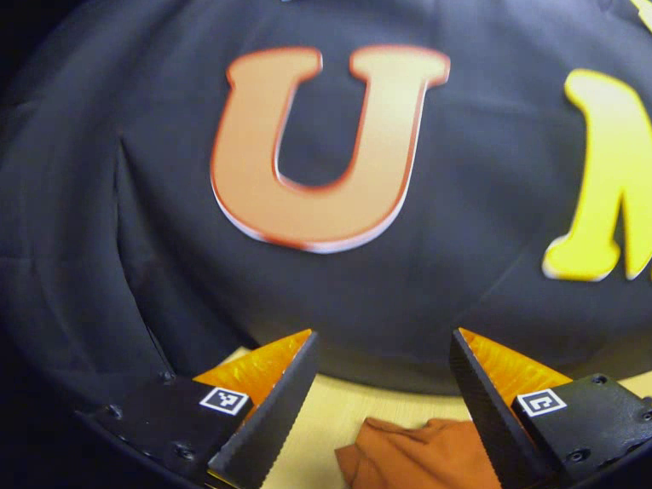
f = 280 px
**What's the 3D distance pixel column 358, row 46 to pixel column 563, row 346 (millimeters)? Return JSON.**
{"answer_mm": 597}

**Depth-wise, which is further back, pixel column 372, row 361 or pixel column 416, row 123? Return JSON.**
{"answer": "pixel column 372, row 361"}

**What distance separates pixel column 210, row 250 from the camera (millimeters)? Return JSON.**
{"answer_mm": 413}

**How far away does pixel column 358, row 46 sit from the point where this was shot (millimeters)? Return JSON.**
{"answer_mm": 281}

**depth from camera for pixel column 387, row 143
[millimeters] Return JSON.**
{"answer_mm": 293}

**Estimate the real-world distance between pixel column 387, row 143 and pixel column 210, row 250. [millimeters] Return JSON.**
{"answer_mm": 318}

